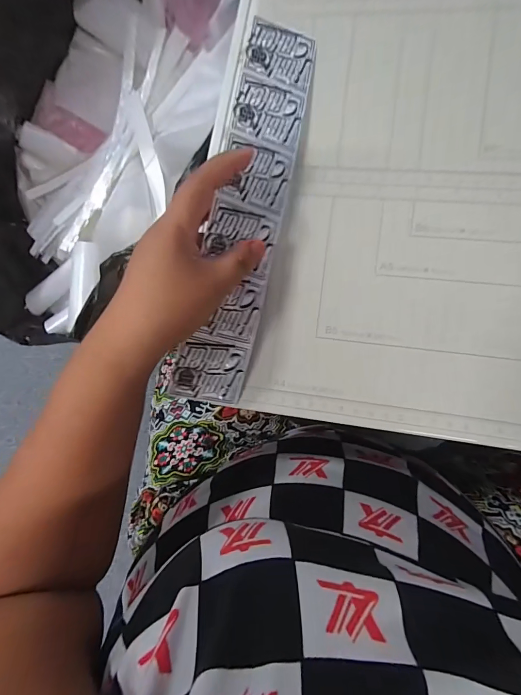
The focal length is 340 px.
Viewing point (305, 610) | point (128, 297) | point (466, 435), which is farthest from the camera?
point (466, 435)

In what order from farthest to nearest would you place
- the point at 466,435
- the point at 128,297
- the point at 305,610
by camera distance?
the point at 466,435 → the point at 128,297 → the point at 305,610

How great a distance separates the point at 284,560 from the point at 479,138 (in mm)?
284

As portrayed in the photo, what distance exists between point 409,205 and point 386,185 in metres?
0.020

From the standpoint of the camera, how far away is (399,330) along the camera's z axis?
228 mm

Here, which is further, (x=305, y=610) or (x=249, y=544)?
(x=249, y=544)

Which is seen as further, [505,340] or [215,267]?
[505,340]

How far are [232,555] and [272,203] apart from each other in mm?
216

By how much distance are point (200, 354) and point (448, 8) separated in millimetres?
284

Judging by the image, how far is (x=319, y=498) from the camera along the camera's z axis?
0.268 meters

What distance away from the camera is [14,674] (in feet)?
0.608

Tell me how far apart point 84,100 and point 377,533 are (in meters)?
0.533

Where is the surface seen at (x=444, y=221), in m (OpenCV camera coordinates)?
(0.122, -0.084, 0.224)

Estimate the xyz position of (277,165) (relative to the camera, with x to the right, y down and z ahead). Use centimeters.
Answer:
(1.1, -12.2, 22.7)

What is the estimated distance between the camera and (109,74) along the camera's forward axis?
0.383 metres

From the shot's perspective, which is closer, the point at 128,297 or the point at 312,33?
the point at 128,297

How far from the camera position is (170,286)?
0.186 metres

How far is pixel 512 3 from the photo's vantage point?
0.219m

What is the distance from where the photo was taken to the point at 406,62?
229mm

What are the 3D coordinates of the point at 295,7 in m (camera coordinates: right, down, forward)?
(0.025, -0.240, 0.238)

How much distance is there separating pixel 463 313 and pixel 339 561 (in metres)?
0.171

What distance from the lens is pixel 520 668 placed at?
15.4 centimetres

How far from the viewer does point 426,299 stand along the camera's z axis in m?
0.226
